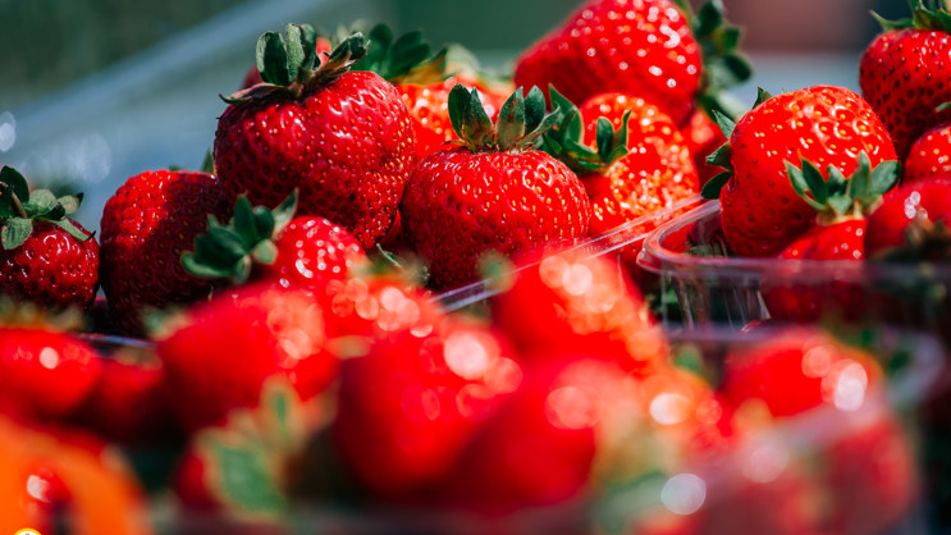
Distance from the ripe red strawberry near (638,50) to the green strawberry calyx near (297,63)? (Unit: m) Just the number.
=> 0.088
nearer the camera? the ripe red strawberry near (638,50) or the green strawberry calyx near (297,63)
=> green strawberry calyx
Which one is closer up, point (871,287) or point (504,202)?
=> point (871,287)
